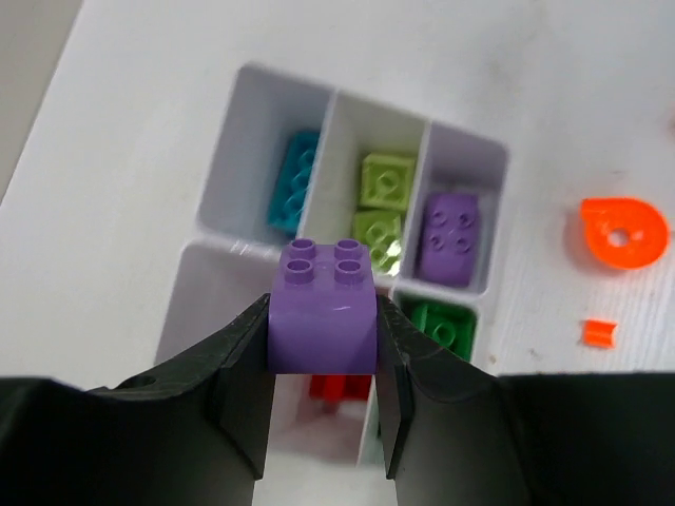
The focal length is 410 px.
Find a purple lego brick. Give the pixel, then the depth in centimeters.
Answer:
(322, 288), 12.8 centimeters

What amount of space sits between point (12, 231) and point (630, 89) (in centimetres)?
55.3

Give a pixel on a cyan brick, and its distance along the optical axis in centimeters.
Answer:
[293,182], 26.8 centimeters

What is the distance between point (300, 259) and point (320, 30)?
0.305m

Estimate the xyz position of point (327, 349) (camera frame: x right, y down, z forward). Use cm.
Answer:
(-0.4, 2.6, 11.9)

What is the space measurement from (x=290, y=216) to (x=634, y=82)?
10.39 inches

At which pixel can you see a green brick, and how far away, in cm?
(443, 326), 24.2 cm

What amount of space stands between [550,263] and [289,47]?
0.284 metres

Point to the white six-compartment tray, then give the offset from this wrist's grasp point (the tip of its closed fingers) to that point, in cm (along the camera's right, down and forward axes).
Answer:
(332, 105), offset (0.2, -9.8, 6.9)

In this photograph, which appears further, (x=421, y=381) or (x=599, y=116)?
(x=599, y=116)

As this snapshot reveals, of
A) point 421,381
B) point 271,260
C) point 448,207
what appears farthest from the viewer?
point 448,207

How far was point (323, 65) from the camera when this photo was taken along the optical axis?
357mm

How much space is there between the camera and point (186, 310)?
8.12 inches

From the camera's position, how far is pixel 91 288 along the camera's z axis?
37.0 centimetres

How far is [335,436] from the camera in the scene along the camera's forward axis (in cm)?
24.0

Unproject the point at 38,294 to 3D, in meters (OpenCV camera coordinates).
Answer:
(-0.283, 0.034, 0.383)

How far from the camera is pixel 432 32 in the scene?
33.8 cm

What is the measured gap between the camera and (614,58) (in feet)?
0.983

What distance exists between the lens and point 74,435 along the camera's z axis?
0.041m

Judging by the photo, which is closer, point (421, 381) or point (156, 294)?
point (421, 381)

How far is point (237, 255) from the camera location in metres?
0.209
